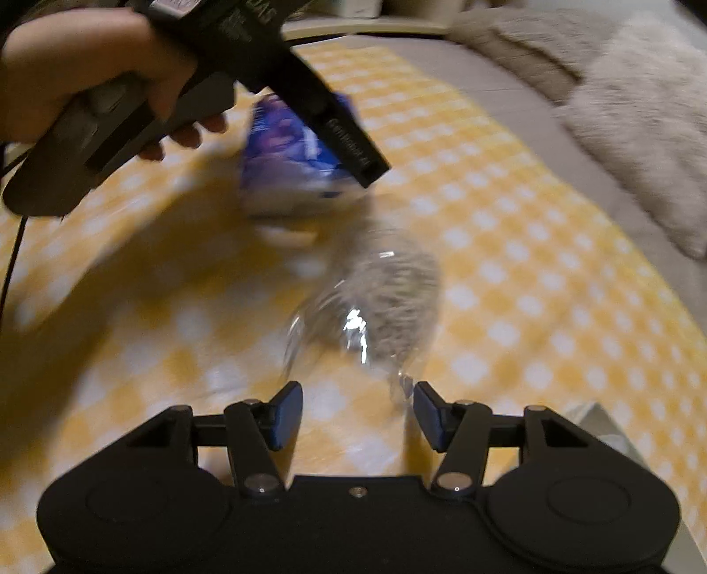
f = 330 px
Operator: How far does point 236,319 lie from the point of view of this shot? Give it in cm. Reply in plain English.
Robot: 17.8 centimeters from the camera.
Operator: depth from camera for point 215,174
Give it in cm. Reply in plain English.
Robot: It's about 22.7 centimeters away.
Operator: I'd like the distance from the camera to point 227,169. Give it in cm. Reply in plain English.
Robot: Somewhere near 23.2 centimeters.
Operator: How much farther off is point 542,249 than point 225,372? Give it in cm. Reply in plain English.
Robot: Around 8.4 centimeters deeper.
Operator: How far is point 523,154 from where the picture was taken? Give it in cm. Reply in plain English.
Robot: Somewhere near 32.7 centimeters.
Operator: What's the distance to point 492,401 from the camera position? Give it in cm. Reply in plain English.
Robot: Roughly 17.7 centimeters.
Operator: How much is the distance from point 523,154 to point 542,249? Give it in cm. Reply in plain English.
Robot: Close to 15.9 centimeters.
